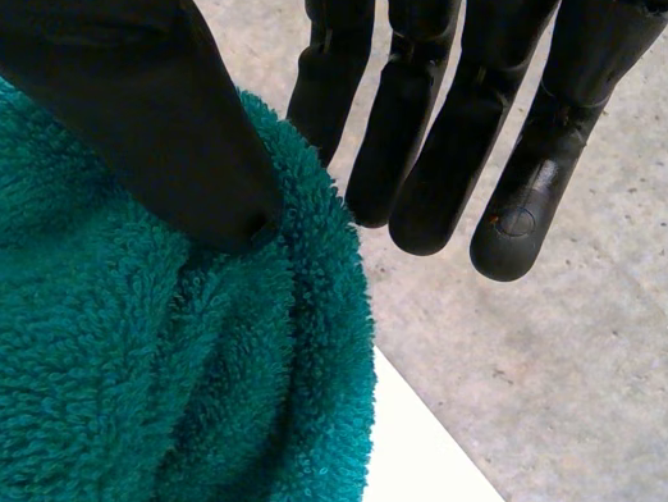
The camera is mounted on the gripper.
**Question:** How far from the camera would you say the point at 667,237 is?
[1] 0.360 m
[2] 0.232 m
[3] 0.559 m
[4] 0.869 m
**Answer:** 3

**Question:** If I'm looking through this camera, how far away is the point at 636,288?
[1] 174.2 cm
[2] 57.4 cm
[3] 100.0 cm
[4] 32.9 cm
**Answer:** 2

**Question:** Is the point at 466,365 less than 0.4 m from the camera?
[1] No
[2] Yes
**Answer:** 1

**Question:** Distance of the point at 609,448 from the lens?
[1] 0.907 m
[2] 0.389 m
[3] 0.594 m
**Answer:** 3

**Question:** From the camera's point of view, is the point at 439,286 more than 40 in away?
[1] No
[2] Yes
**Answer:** 1

